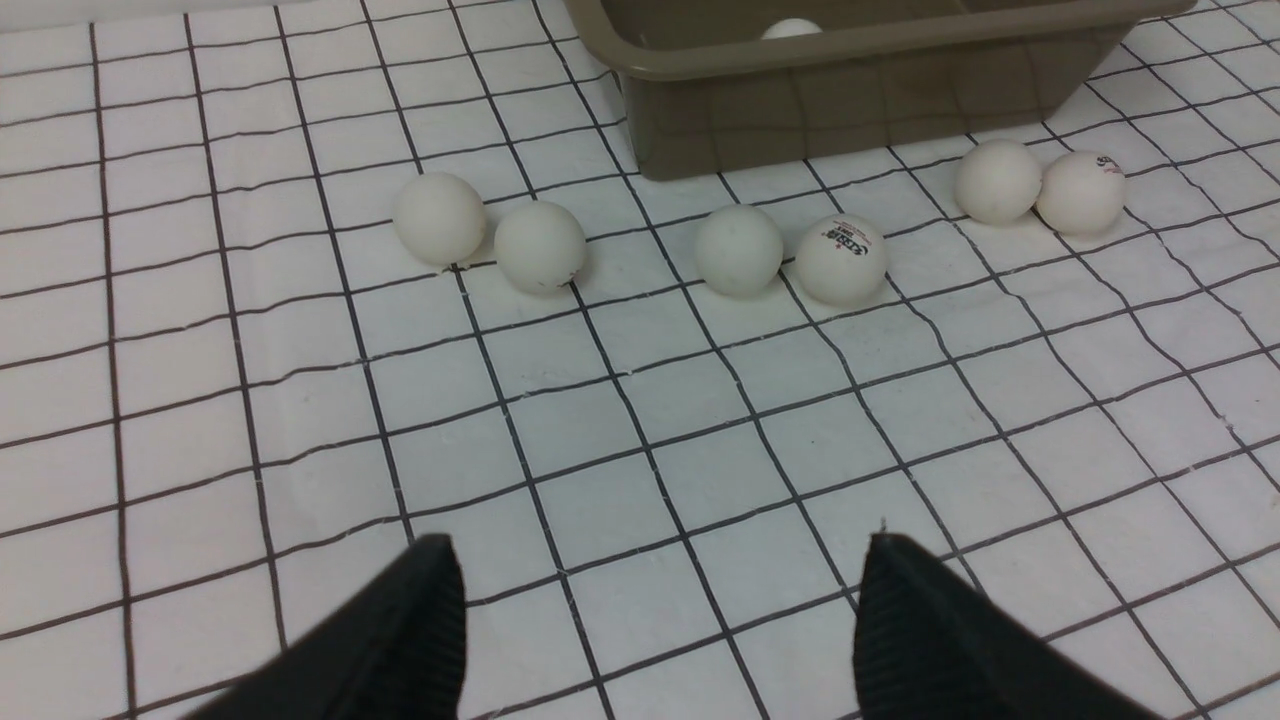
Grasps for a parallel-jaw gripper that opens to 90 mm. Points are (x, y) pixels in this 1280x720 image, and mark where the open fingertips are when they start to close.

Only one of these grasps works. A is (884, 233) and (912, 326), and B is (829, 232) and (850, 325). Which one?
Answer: B

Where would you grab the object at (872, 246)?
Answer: [[801, 231], [838, 328]]

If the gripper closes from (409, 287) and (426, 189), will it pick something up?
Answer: Yes

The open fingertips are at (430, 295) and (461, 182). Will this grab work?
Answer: Yes

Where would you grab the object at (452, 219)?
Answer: [[369, 278], [512, 195]]

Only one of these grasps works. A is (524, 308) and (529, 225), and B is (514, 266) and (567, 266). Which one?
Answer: A

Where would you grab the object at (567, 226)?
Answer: [[477, 268], [603, 264]]

